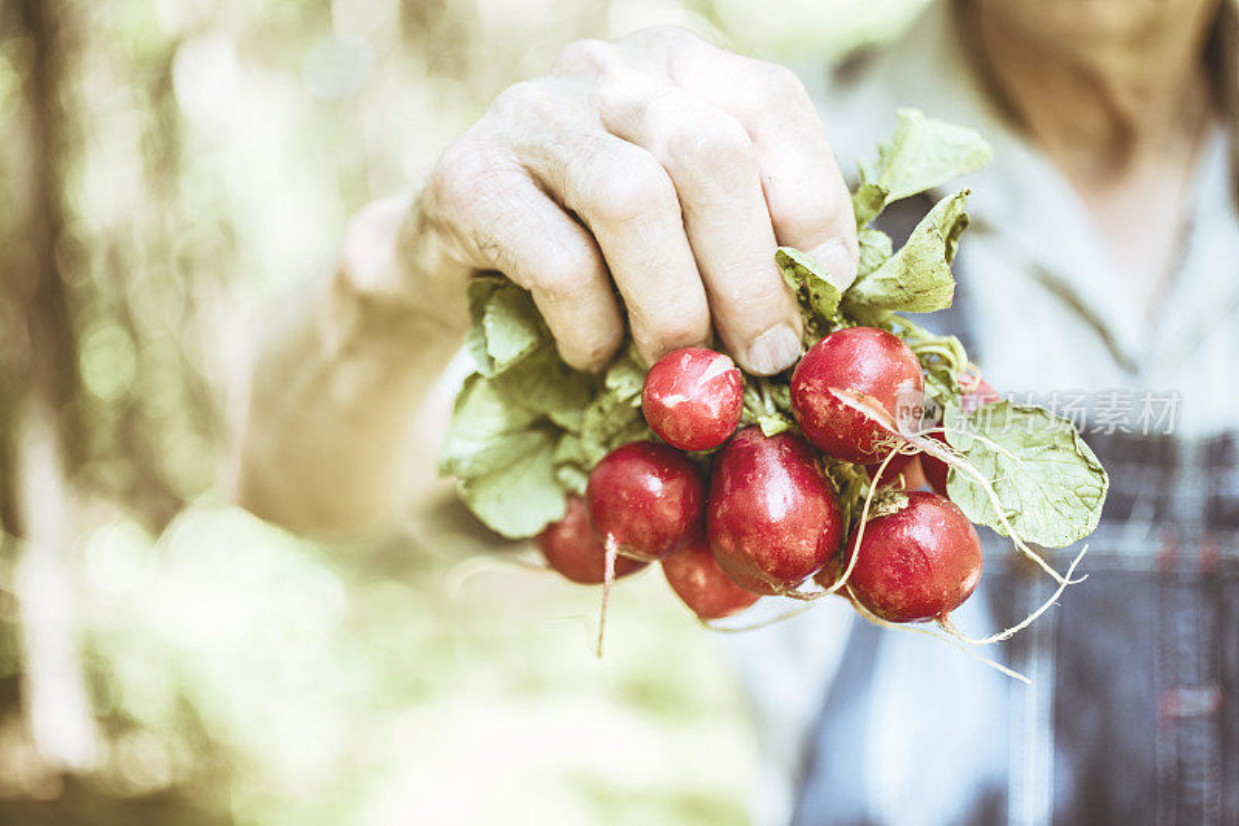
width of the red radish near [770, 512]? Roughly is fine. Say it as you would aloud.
one inch
